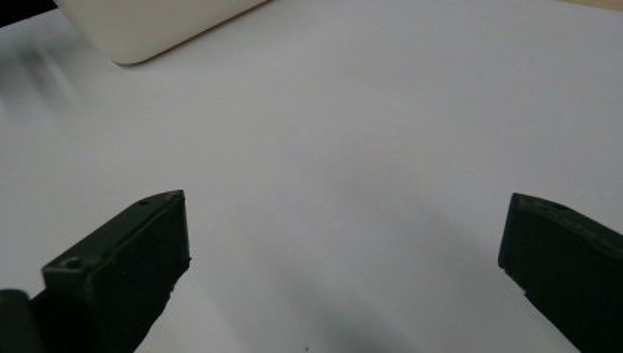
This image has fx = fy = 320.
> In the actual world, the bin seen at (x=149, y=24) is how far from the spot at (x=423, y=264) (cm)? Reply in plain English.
Between the bin seen at (x=149, y=24) and the spot at (x=423, y=264), the distance is 32.5 cm.
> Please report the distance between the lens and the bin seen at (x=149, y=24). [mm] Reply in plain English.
The estimated depth of the bin seen at (x=149, y=24) from the camera is 309 mm.
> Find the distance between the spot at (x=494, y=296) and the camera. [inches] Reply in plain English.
Seen from the camera, the spot at (x=494, y=296) lies at a depth of 5.6 in.
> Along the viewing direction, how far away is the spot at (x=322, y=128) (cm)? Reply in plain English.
Along the camera's viewing axis, the spot at (x=322, y=128) is 23.0 cm out.
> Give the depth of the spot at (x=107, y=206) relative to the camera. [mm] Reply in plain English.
In camera coordinates, the spot at (x=107, y=206) has a depth of 212 mm.
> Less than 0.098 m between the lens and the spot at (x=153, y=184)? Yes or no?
No.
